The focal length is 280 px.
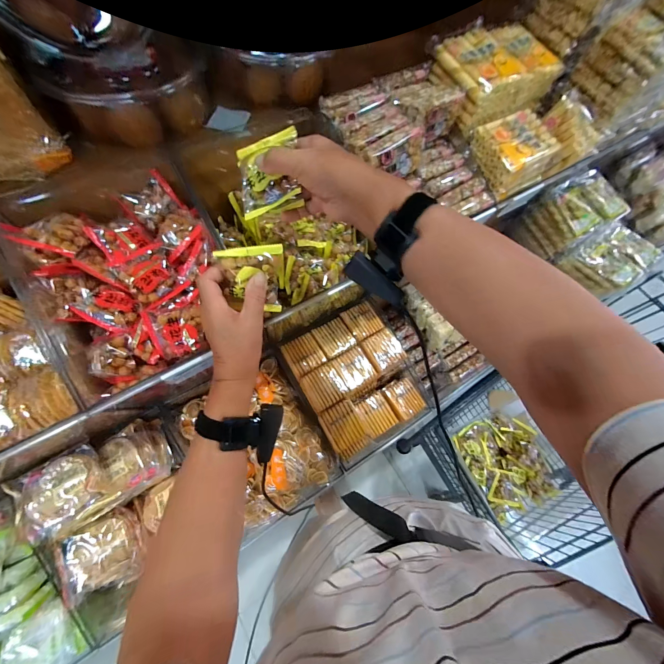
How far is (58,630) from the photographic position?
0.448 metres

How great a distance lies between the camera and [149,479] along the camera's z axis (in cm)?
47.7

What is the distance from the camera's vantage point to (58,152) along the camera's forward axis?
39.7cm

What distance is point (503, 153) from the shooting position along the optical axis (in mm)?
505

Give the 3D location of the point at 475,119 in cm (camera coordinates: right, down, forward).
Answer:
(26.0, -38.6, 51.5)

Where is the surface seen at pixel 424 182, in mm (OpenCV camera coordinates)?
(165, -266, 504)

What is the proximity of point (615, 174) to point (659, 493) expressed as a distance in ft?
3.961

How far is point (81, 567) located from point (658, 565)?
0.684 metres

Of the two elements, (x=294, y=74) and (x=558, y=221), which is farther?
(x=558, y=221)

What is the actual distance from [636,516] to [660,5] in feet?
2.623

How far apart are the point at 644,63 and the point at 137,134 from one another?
32.16 inches

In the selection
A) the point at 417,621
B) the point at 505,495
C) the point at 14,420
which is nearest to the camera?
the point at 417,621

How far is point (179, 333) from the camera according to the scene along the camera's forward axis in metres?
0.403

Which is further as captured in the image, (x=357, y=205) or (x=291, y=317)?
(x=291, y=317)

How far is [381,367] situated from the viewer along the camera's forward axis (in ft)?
1.959

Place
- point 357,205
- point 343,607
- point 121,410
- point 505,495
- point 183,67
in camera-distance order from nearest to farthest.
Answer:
point 343,607 < point 357,205 < point 183,67 < point 121,410 < point 505,495

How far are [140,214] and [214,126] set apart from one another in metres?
0.193

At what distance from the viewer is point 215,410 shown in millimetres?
326

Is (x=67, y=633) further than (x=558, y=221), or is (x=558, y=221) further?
(x=558, y=221)

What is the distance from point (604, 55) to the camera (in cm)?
50.0

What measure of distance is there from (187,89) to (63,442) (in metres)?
0.583

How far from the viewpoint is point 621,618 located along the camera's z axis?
0.483ft

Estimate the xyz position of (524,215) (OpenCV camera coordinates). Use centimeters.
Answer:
(50.1, -30.3, 73.8)
